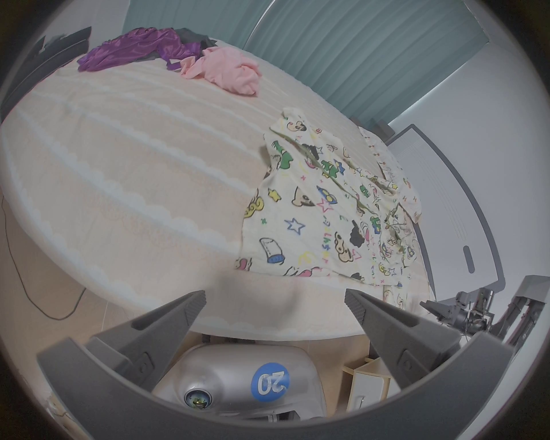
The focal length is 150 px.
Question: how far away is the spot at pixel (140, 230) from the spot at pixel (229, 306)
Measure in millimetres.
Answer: about 104 mm

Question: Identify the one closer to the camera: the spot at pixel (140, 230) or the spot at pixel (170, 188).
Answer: the spot at pixel (140, 230)

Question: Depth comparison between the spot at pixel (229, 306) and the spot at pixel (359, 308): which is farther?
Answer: the spot at pixel (229, 306)

